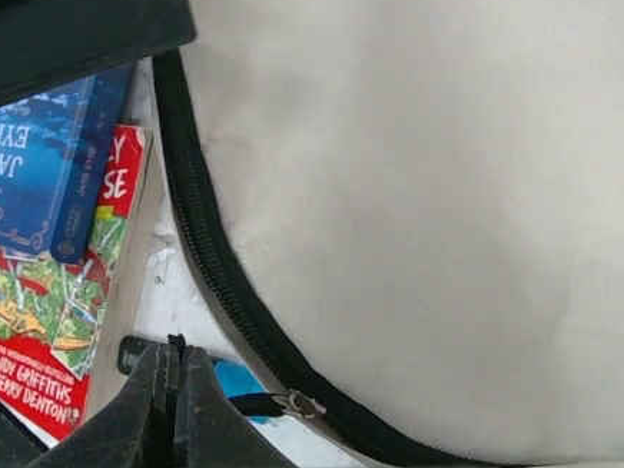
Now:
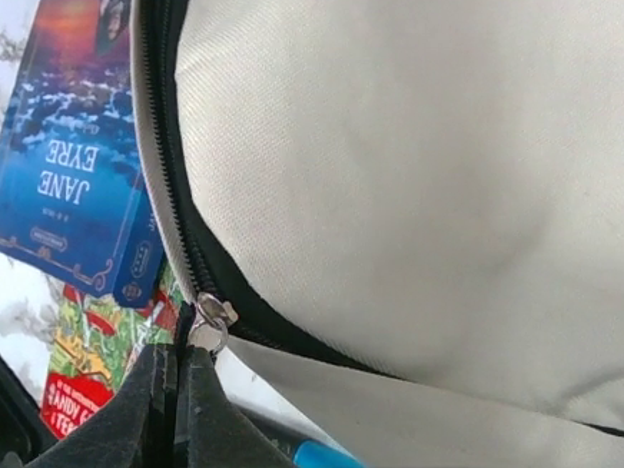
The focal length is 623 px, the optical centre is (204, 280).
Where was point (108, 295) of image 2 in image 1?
[45, 252]
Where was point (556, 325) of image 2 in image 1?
[396, 234]
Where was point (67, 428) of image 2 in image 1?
[5, 384]
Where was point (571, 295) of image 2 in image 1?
[405, 211]
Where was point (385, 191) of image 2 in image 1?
[273, 141]
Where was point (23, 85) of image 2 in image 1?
out of view
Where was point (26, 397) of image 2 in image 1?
out of view
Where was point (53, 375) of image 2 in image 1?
out of view
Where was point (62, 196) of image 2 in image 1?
out of view
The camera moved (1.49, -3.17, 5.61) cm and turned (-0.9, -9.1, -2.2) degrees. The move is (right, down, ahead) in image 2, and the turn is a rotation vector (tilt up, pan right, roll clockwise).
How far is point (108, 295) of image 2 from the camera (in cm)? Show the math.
Same point in image 1: (45, 252)
Lens distortion: small
Corrected for the turn = (45, 252) rotated by (0.9, 9.1, 2.2) degrees = (148, 239)
Disparity in y = 239 - 295 = -56 px
Pixels from centre = 239 - 280 = -41 px
Depth = (focal length · move down - pixels from centre · move ahead) / disparity = (623 · (-3.17) - (-41) · 5.61) / (-56) = (-1974.91 - (-230.01)) / (-56) = -1744.9 / (-56) = 31.2 cm
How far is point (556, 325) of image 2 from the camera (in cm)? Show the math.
Same point in image 1: (396, 234)
Lens distortion: small
Corrected for the turn = (396, 234) rotated by (0.9, 9.1, 2.2) degrees = (513, 231)
Disparity in y = 231 - 325 = -94 px
Pixels from centre = 231 - 280 = -49 px
Depth = (focal length · move down - pixels from centre · move ahead) / disparity = (623 · (-3.17) - (-49) · 5.61) / (-94) = (-1974.91 - (-274.89)) / (-94) = -1700.02 / (-94) = 18.1 cm
